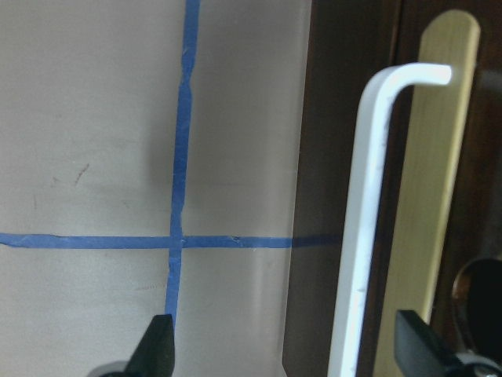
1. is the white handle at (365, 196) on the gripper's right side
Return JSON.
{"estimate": true}
